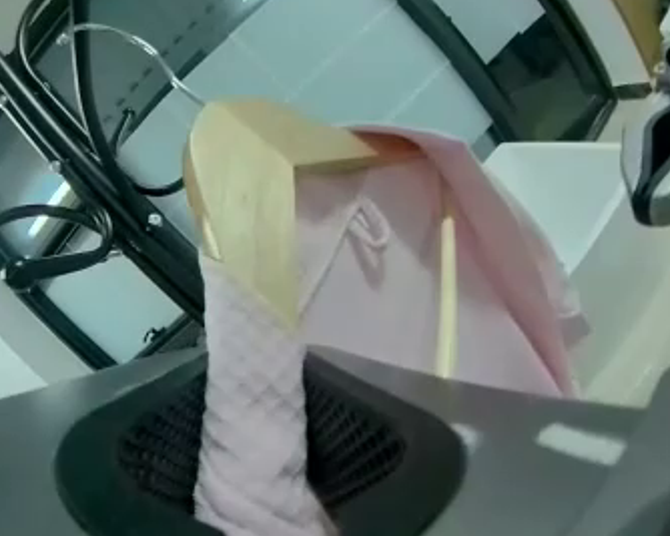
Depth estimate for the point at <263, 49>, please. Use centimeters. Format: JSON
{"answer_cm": 109.9}

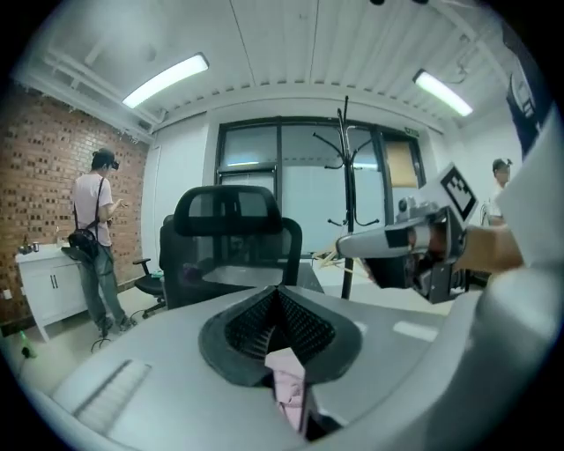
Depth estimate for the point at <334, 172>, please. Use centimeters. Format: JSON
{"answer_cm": 176.0}

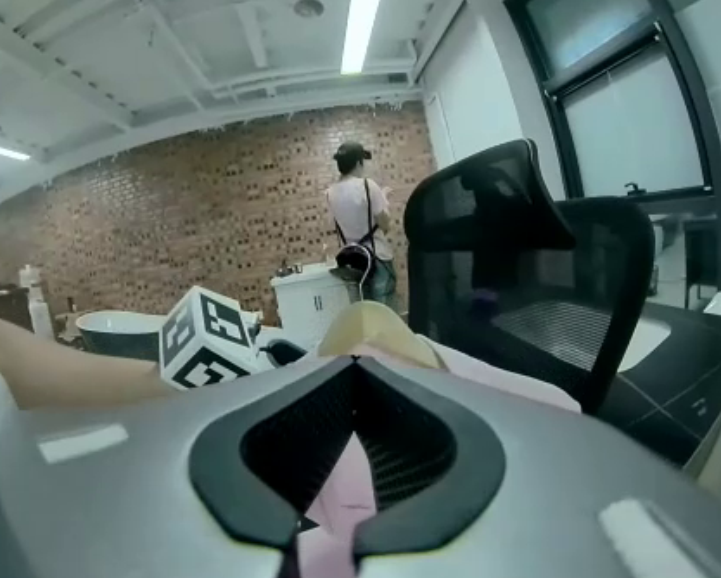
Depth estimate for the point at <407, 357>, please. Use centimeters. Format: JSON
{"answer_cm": 28.8}

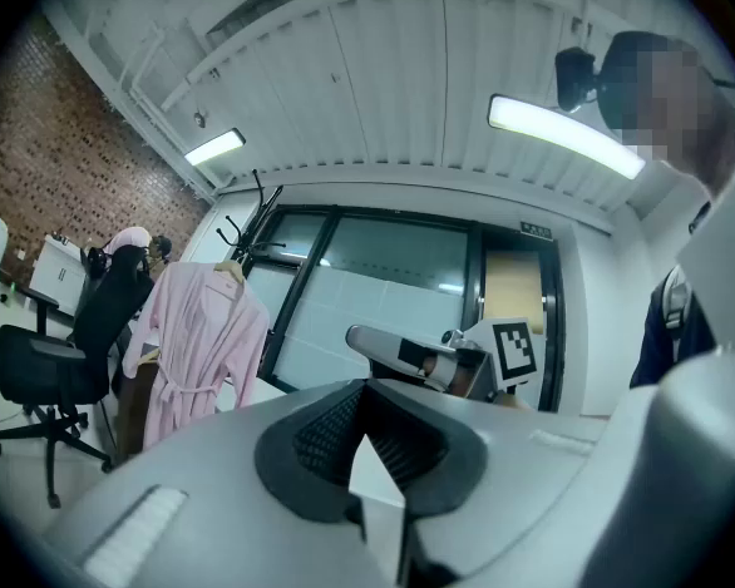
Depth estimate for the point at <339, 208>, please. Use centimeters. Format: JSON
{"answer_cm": 221.4}

